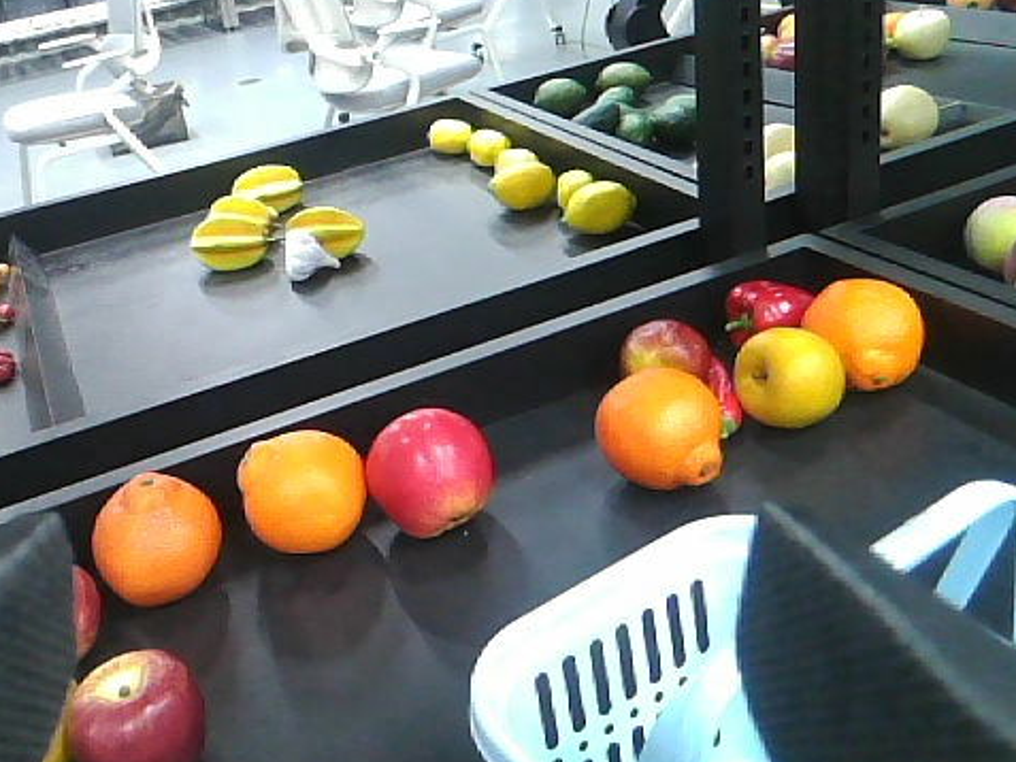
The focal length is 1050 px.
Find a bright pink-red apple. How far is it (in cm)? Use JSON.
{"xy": [429, 465], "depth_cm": 75.4}
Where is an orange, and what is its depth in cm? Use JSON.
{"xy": [160, 531], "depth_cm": 74.2}
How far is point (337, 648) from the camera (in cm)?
70.8
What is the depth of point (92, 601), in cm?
72.5
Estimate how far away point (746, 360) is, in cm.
84.2
